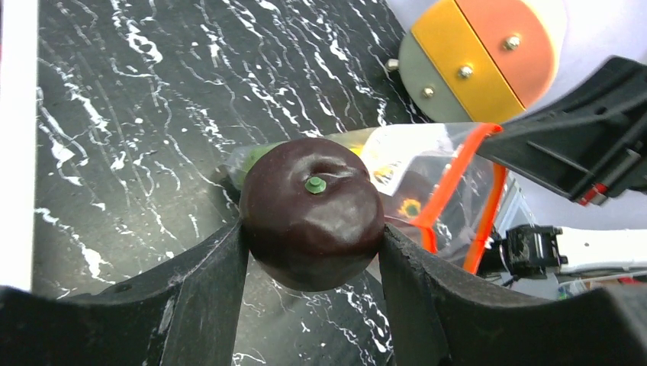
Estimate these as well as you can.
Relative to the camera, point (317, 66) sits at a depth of 0.545 m.
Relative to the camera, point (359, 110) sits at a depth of 0.574 m.
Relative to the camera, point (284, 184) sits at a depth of 0.121 m.
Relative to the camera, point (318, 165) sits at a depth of 0.128 m.
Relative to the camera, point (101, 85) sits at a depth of 0.354 m.
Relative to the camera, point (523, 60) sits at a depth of 0.495 m.
